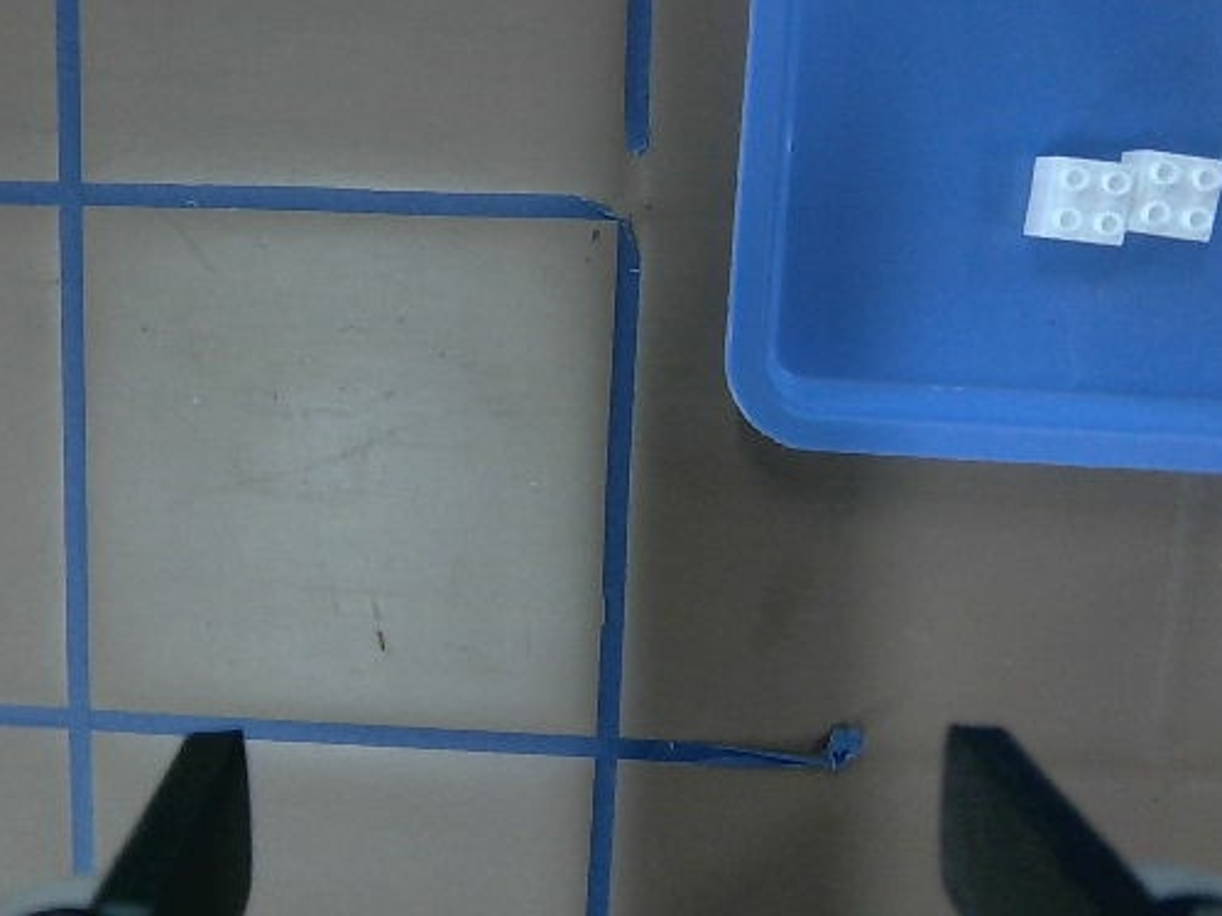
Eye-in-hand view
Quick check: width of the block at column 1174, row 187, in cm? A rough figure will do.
About 3 cm.

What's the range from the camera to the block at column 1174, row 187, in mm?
About 442 mm.

